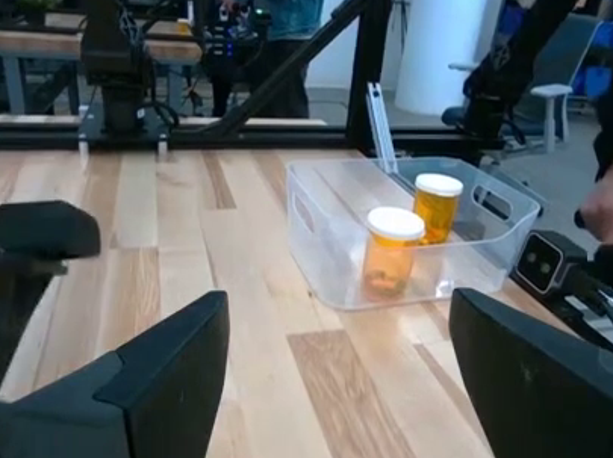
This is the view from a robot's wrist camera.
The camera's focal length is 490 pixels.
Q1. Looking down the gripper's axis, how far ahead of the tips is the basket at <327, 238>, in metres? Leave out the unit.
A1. 0.269

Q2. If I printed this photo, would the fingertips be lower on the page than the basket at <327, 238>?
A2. yes

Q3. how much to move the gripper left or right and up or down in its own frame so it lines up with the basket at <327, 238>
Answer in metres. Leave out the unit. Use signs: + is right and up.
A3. (0.010, -0.086)

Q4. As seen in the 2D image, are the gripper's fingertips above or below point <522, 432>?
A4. above

